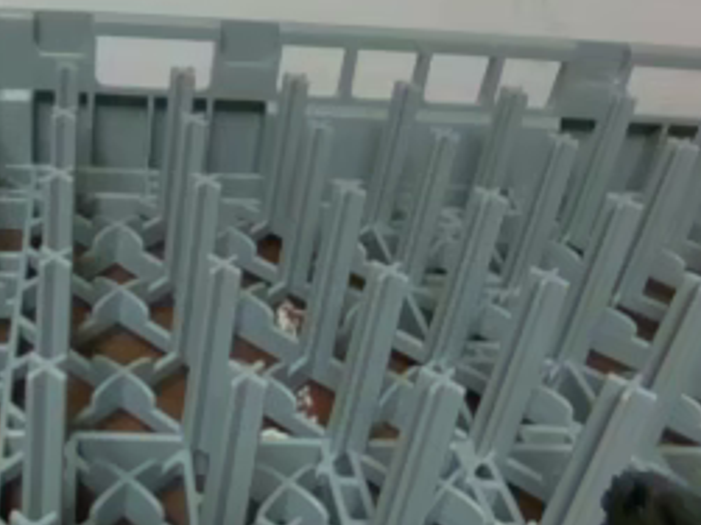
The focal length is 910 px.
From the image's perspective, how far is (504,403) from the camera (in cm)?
28.9

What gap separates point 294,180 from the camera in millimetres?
343

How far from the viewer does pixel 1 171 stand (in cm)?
31.2

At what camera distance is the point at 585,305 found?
327 mm

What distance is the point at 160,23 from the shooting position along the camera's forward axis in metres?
0.309

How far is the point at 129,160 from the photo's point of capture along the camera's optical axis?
34.1 cm

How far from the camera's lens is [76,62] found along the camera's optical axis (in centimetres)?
29.9

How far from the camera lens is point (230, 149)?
1.121 feet

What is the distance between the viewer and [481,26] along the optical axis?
61.8 cm

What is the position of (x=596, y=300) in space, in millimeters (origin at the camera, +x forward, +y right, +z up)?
(326, 78, -12)
